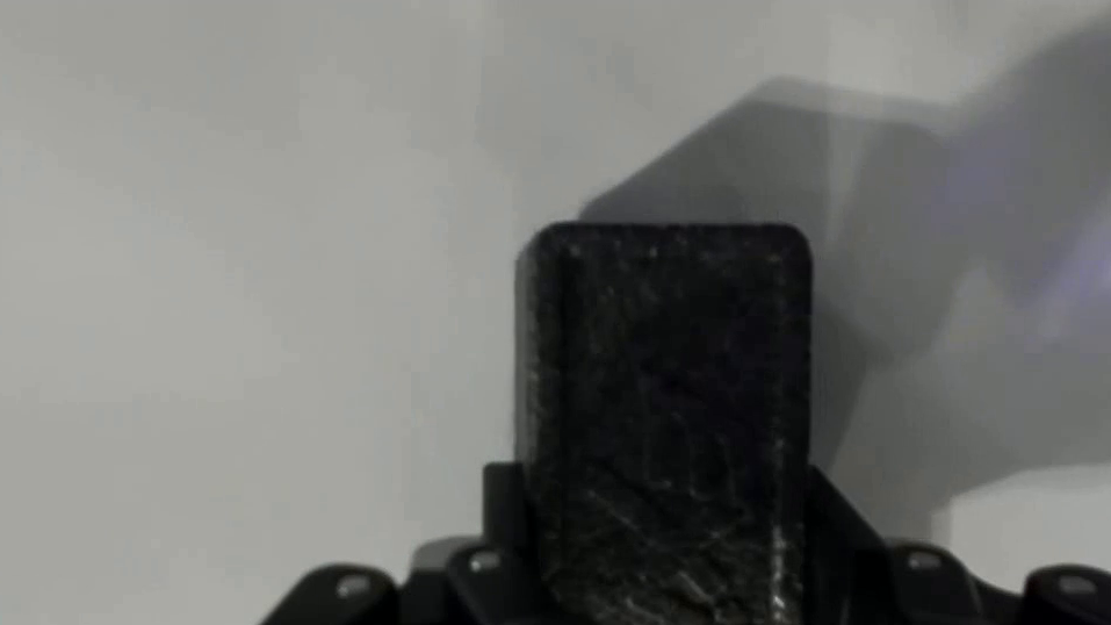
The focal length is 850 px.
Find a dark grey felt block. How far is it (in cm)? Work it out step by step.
Location: (663, 408)
Edges: (524, 462), (804, 465)
Size in pixels = √((804 - 524)² + (465 - 462)²) = 280 px
Actual size ≈ 4.6 cm
Depth = focal length × actual size / size in pixels = 850 × 4.6 / 280 = 14.0 cm
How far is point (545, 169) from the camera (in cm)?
16.7
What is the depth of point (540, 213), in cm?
16.8
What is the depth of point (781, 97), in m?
0.161
